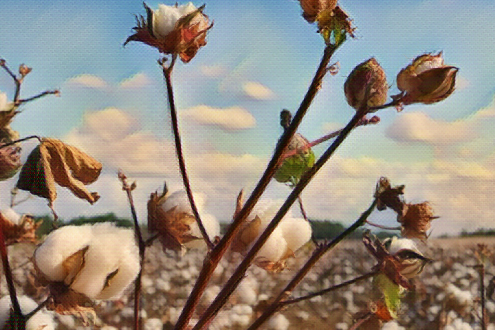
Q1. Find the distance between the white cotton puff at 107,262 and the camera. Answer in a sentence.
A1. From the lens, the white cotton puff at 107,262 is about 81.5 cm away.

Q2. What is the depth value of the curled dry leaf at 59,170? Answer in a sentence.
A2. The curled dry leaf at 59,170 sits 82.6 cm from the camera.

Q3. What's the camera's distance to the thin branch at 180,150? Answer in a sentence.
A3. Seen from the camera, the thin branch at 180,150 lies at a depth of 80.0 cm.

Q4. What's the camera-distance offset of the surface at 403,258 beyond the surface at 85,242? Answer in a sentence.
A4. Depth-wise, the surface at 403,258 exceeds the surface at 85,242 by 15.9 cm.

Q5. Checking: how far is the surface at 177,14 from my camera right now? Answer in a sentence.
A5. Measured from the camera, the surface at 177,14 is 84.5 cm away.

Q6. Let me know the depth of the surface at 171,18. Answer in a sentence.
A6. Measured from the camera, the surface at 171,18 is 84.0 cm away.

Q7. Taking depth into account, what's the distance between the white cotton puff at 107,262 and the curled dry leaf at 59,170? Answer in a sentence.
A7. The real-world distance between the white cotton puff at 107,262 and the curled dry leaf at 59,170 is approximately 8.0 cm.

